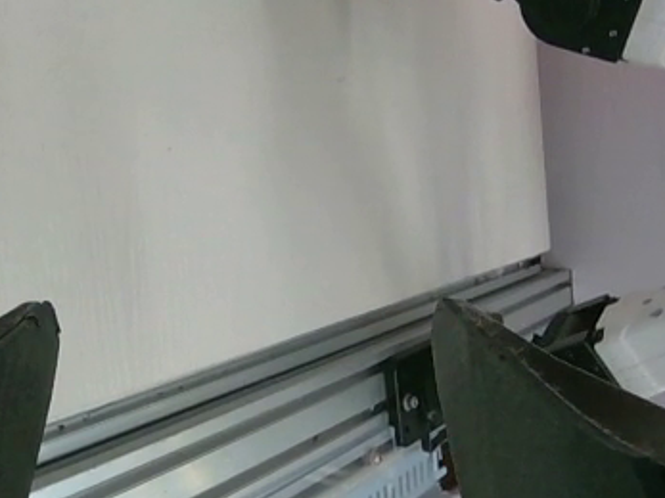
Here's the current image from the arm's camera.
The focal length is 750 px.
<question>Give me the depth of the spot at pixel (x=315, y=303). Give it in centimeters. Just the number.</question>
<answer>51.9</answer>
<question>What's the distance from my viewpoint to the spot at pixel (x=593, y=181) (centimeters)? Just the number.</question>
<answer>88.1</answer>
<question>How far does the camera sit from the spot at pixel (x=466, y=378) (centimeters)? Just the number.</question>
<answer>12.9</answer>
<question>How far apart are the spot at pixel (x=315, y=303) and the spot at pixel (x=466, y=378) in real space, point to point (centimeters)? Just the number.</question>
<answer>39.2</answer>
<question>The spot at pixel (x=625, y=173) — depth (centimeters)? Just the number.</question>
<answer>86.0</answer>
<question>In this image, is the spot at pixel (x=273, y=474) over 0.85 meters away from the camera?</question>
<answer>No</answer>
